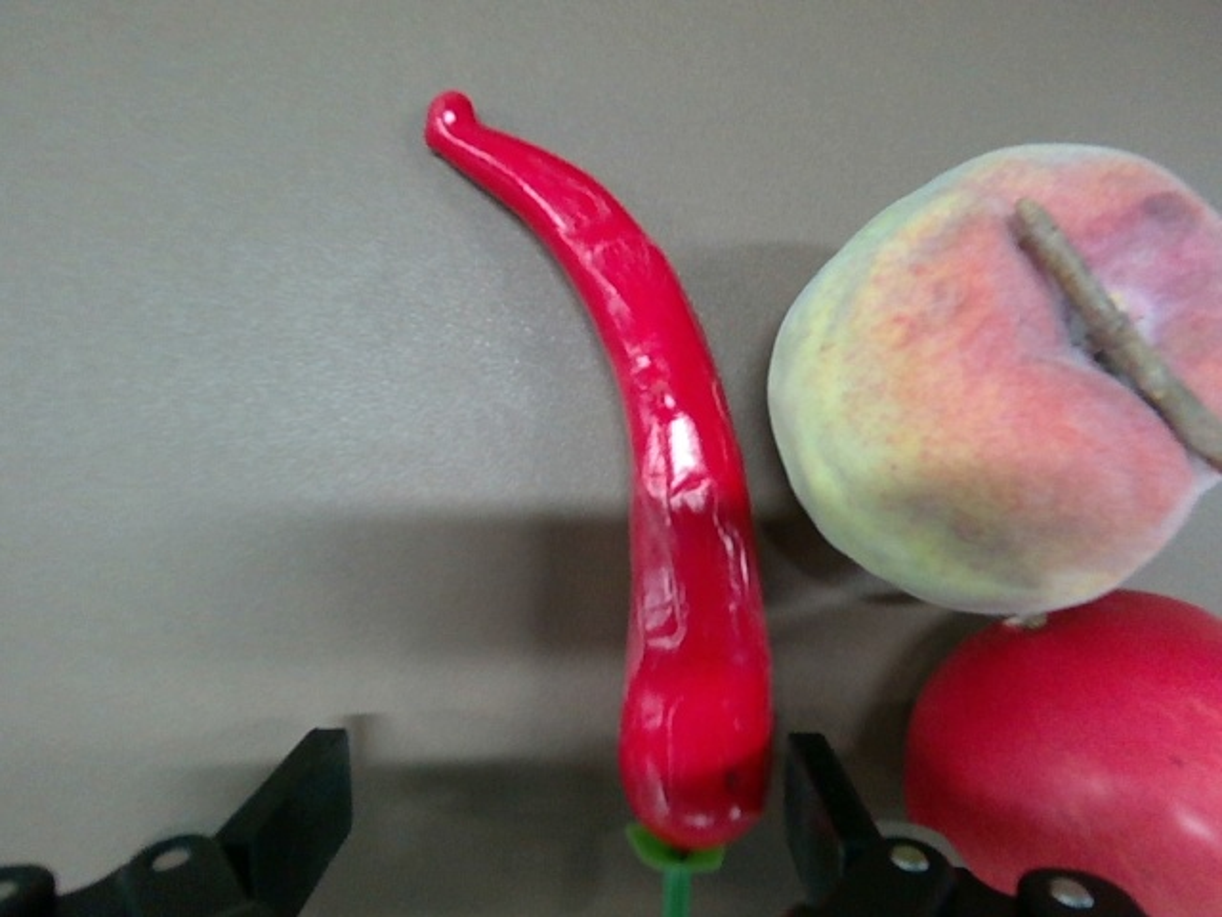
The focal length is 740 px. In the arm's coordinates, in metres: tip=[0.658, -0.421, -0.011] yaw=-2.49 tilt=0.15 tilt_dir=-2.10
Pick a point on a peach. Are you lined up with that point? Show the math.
Peach: pixel (969, 453)
Spot straight below the gripper: (570, 746)
Error right in the image ≈ 0.055 m
Error up in the image ≈ 0.065 m
Image right, in the arm's axes = (cos(yaw), sin(yaw)) = (cos(-2.49), sin(-2.49)) = (-0.795, -0.606)
Image up, in the arm's axes = (-sin(yaw), cos(yaw)) = (0.606, -0.795)
Move = error right × image right + error up × image up = 0.055 × (-0.795, -0.606) + 0.065 × (0.606, -0.795) = (-0.004, -0.085) m
Goal = tip + move = (0.658, -0.421) + (-0.004, -0.085) = (0.654, -0.506) m
Length of the move = √((-0.004)² + (-0.085)²) = 0.085 m
Lined up (within 0.02 m)? 0.085 ≥ 0.02, so no
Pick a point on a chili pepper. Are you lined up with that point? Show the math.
Chili pepper: pixel (697, 686)
Spot straight below the gripper: (570, 746)
Error right in the image ≈ 0.021 m
Error up in the image ≈ 0.023 m
Image right, in the arm's axes = (cos(yaw), sin(yaw)) = (cos(-2.49), sin(-2.49)) = (-0.795, -0.606)
Image up, in the arm's axes = (-sin(yaw), cos(yaw)) = (0.606, -0.795)
Move = error right × image right + error up × image up = 0.021 × (-0.795, -0.606) + 0.023 × (0.606, -0.795) = (-0.003, -0.031) m
Goal = tip + move = (0.658, -0.421) + (-0.003, -0.031) = (0.655, -0.452) m
Length of the move = √((-0.003)² + (-0.031)²) = 0.031 m
Lined up (within 0.02 m)? 0.031 ≥ 0.02, so no
